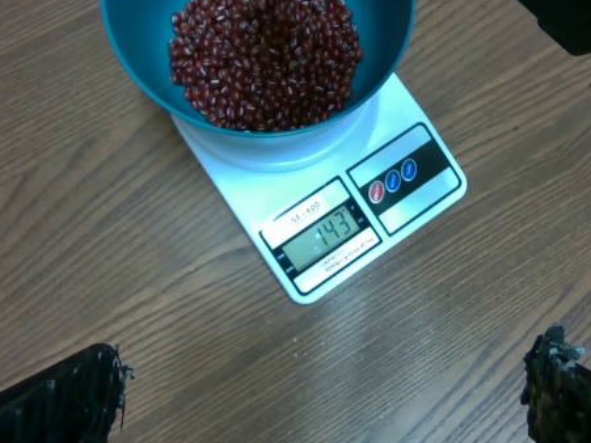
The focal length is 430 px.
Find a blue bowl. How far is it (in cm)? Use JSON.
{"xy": [139, 5], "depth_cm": 24.4}
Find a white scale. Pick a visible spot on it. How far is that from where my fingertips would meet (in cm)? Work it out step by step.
Where the fingertips would meet: at (325, 369), depth ≈ 9.5 cm
White scale: at (332, 197), depth ≈ 29.3 cm
Forward = object depth − fingertip depth = 29.3 − 9.5 = 19.8 cm
Right of the fingertips ≈ 0.3 cm
Down from the fingertips ≈ -4.9 cm
Straight-line distance = √(forward² + right² + down²) = √(19.8² + 0.3² + (-4.9)²) = 20.4 cm
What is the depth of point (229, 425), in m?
0.285
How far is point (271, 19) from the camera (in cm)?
27.1
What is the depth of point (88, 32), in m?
0.321
